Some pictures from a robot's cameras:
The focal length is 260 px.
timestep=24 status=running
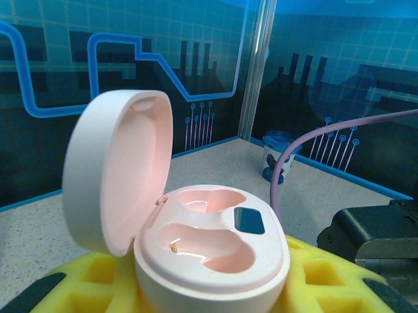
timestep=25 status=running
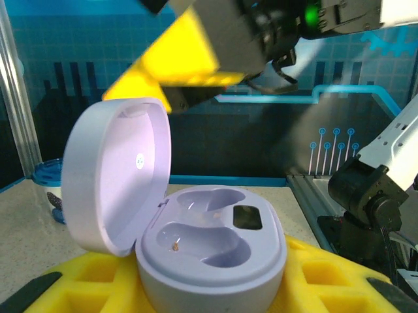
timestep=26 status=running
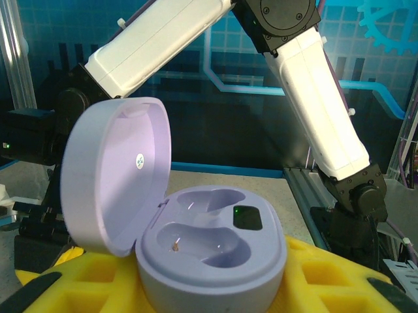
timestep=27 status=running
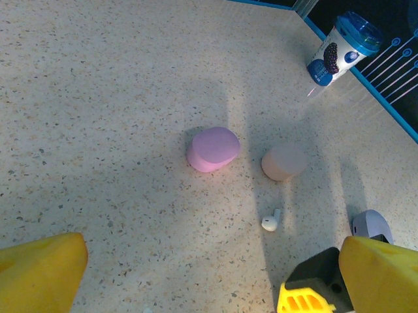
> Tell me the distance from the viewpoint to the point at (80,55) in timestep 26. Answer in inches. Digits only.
25.7
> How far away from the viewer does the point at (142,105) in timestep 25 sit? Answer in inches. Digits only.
2.9
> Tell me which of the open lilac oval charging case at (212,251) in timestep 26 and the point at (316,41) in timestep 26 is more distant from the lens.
point at (316,41) in timestep 26
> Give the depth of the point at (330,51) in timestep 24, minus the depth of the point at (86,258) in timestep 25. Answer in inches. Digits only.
25.2
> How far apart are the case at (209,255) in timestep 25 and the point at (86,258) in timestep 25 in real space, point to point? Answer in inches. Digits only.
1.3
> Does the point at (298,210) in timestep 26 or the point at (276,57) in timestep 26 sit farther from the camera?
point at (298,210) in timestep 26
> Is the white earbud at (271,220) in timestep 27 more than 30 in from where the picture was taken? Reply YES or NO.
NO
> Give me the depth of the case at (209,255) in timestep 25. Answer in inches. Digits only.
2.6
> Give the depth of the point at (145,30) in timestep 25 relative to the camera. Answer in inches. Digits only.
23.8
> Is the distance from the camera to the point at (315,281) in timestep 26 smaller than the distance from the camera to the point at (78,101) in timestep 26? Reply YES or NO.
YES
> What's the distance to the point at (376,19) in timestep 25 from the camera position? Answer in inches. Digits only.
9.8
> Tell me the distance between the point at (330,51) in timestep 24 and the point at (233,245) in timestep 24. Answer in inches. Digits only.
31.2
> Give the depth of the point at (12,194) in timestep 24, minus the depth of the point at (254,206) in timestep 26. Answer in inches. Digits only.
15.1
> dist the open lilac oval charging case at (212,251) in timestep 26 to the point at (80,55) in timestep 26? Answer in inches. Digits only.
28.9
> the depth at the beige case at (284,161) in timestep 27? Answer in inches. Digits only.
11.5
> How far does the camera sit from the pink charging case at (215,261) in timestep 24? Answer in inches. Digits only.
2.5
